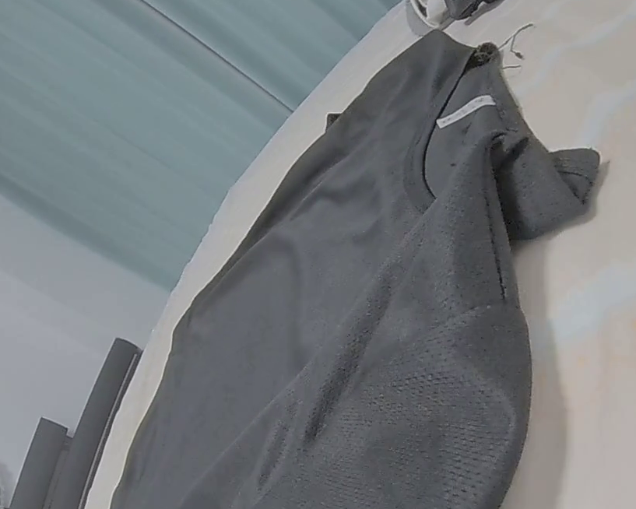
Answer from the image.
> Which is more close to camera, point (544, 380) or point (115, 247)?
Point (544, 380).
> Which is more close to camera, point (547, 215) or point (411, 279)?
Point (547, 215).
> Which is more close to camera, point (96, 289) or point (307, 310)?
Point (307, 310).
> How far into the scene is point (240, 105), counting from the camera?
Approximately 187.4 cm.
> Can you estimate how far point (411, 279) is from point (544, 380)?
Approximately 5.8 cm.
> Length of the straight line joining point (115, 247) and point (96, 289)?
Approximately 29.3 cm.
> What's the length of the vector from point (307, 310) to point (547, 215)?
Approximately 15.9 cm.
